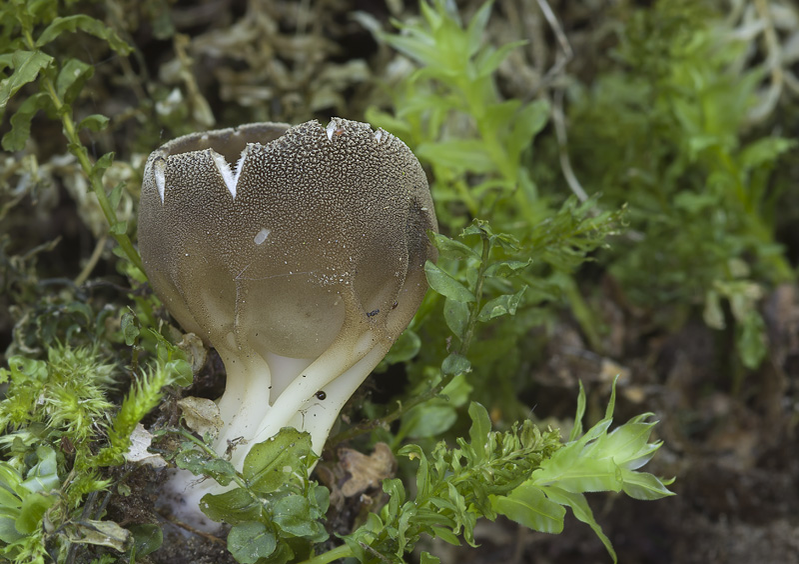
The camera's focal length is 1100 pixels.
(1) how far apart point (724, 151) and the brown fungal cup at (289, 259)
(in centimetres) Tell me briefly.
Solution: 8.1 cm or so.
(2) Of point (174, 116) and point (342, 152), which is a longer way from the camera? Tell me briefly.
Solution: Point (174, 116).
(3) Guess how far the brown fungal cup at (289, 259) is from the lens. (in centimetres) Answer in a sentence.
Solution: That's 10.9 cm.
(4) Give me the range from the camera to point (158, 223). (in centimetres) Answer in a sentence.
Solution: Point (158, 223) sits about 11.2 cm away.
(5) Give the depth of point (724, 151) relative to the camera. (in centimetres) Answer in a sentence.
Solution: That's 16.1 cm.
